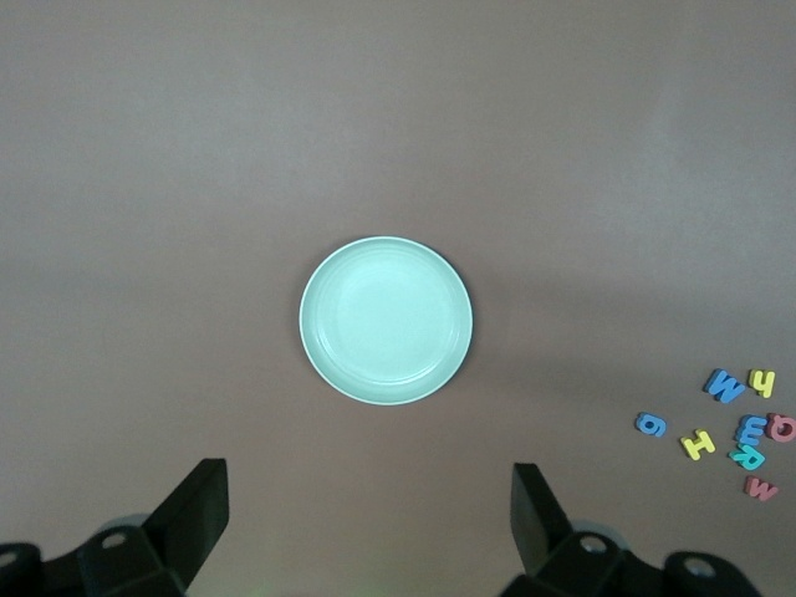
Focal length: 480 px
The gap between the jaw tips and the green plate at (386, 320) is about 41.3 centimetres.
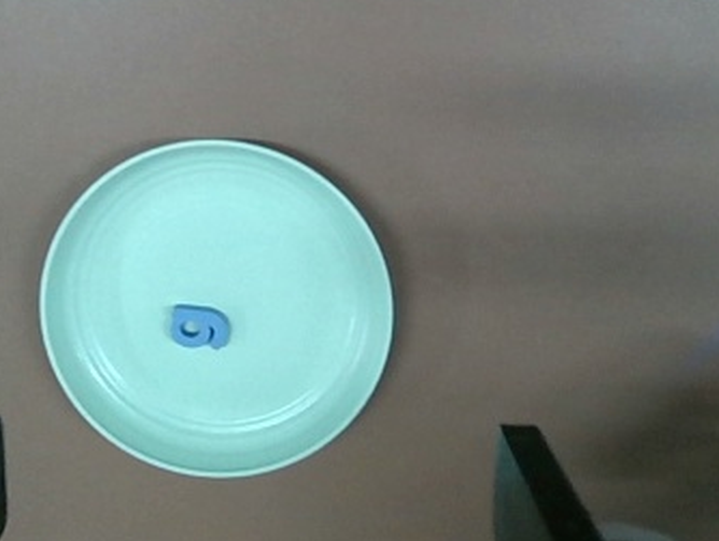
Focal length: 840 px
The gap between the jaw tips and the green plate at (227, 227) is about 32.1 centimetres.
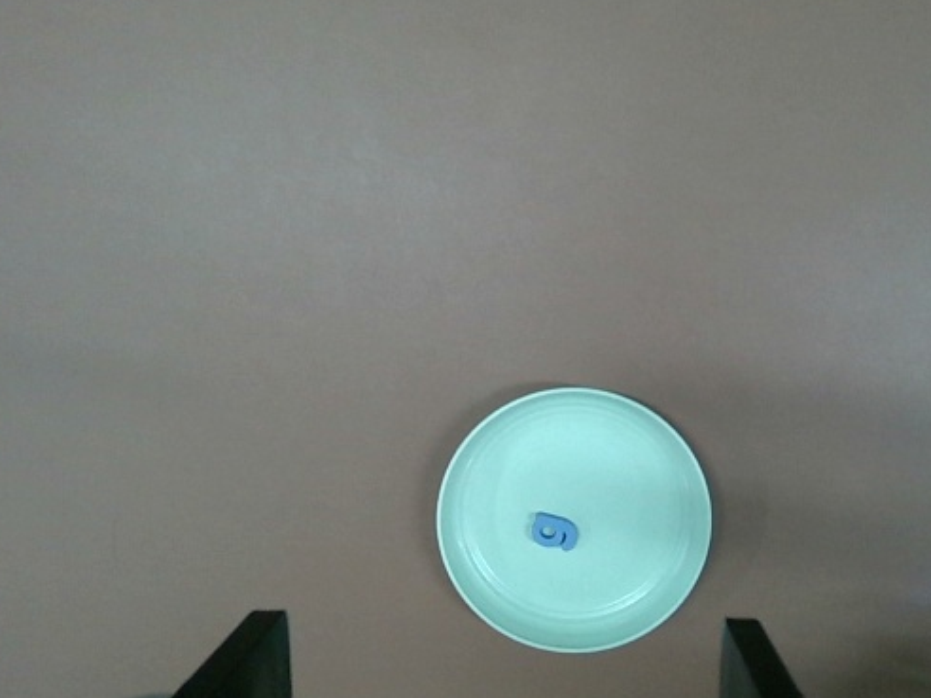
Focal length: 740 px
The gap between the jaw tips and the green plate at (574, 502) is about 39.0 centimetres.
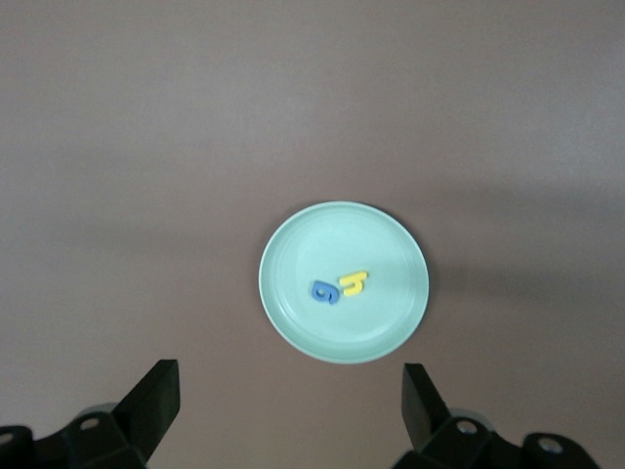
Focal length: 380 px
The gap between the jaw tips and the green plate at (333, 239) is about 29.7 centimetres.
